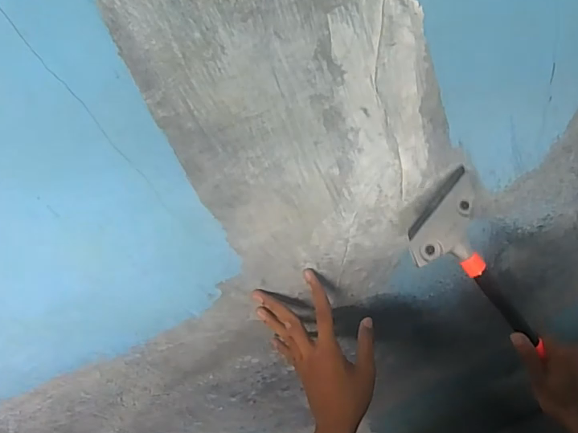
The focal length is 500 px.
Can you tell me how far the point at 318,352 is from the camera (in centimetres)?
53.6

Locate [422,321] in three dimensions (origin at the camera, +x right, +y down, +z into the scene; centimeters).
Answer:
(20.7, 16.5, 74.3)

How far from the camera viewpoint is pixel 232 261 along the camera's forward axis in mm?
501

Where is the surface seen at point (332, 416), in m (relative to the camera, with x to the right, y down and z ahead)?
(0.042, 0.213, 0.497)

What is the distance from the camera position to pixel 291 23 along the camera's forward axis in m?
0.334

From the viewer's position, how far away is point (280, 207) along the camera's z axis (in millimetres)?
466

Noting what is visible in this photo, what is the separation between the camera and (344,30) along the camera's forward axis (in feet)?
1.142

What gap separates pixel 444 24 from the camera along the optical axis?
36.2 centimetres

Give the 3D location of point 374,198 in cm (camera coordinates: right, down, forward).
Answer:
(8.6, -1.8, 49.6)

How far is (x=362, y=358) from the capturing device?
1.766ft

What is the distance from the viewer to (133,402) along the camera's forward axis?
0.648m

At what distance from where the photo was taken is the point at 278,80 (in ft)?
1.204
